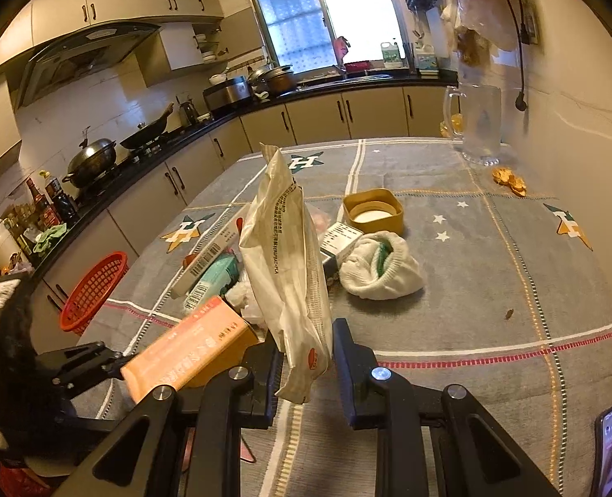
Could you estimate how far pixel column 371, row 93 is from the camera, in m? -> 1.228
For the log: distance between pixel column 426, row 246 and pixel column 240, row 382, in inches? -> 9.3
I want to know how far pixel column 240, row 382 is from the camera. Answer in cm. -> 7.2
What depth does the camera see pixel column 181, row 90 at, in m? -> 1.593
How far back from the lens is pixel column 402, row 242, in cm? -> 19.0
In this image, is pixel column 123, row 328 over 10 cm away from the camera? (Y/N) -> Y
